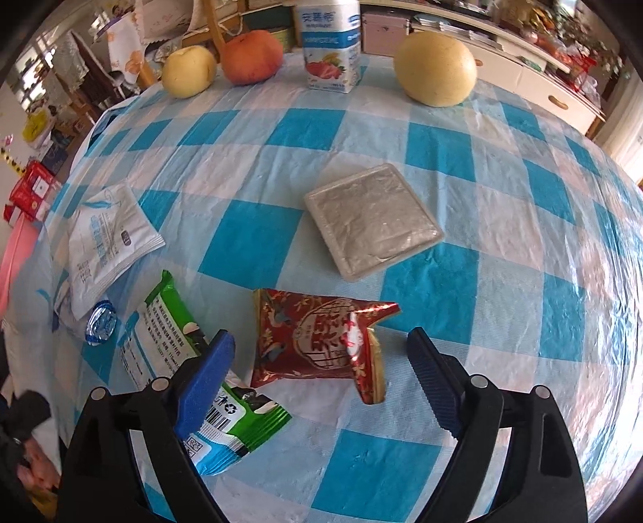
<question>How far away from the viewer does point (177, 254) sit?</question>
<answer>15 centimetres.</answer>
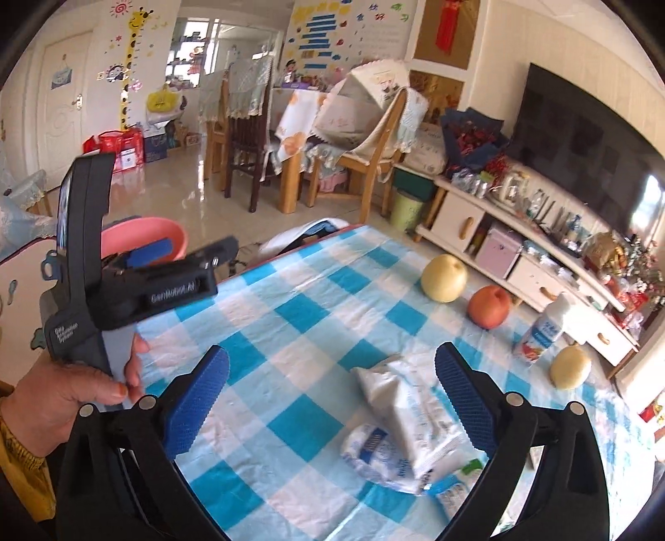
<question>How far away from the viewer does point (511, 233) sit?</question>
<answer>118 centimetres.</answer>
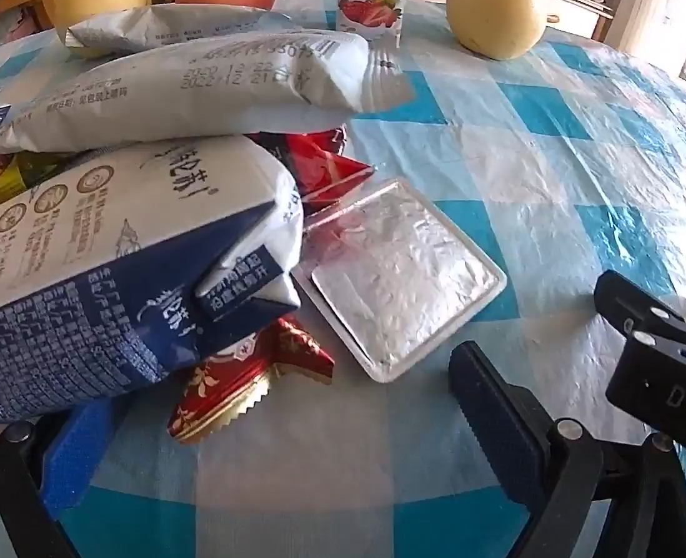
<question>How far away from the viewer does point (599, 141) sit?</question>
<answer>20 centimetres.</answer>
